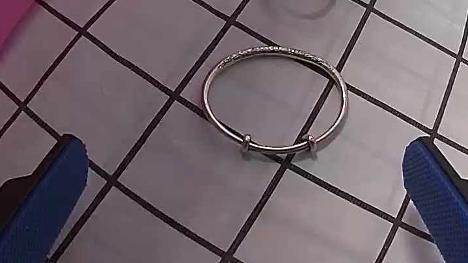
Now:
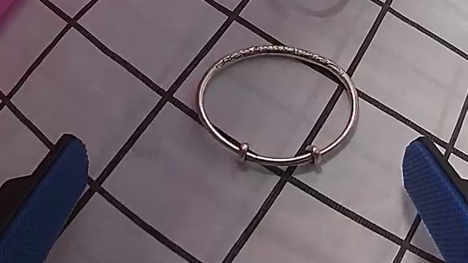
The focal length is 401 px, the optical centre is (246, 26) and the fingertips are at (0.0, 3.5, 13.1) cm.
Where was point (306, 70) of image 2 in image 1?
[299, 68]
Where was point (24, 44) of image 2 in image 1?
[36, 53]
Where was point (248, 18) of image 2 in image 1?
[245, 22]
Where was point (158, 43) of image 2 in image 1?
[163, 48]
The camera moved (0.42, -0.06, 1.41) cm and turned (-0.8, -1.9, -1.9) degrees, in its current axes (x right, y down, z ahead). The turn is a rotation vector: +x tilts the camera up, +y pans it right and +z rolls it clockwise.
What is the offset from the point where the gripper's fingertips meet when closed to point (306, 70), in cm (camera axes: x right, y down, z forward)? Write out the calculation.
Same point in image 1: (299, 68)
Lens distortion: small
Without the rotation = (299, 68) rotated by (0.8, 1.9, 1.9) degrees = (311, 64)
Parallax in y = 64 − 70 = -6 px, too small to triangulate
Estimated depth ≈ 14.0 cm
Right of the camera = (x − centre x) × depth / focal length = (306 − 246) × 14.0 / 401 = 2.1 cm
Down from the camera = (y − centre y) × depth / focal length = (70 − 26) × 14.0 / 401 = 1.5 cm
From the fingertips = (right, down, depth) − fingertips = (2.1, 1.5, 14.0) − (0.0, 3.5, 13.1) = (2.1, -2.0, 0.9) cm
Between the fingers? maybe
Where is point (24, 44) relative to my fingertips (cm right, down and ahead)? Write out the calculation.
Same point in image 1: (36, 53)
Lens distortion: too large to triangulate
Estimated depth ≈ 13.6 cm
Right of the camera ≈ -8.5 cm
Down from the camera ≈ 0.7 cm
From the fingertips = (right, down, depth) − fingertips = (-8.5, 0.7, 13.6) − (0.0, 3.5, 13.1) = (-8.5, -2.8, 0.5) cm
Between the fingers? no
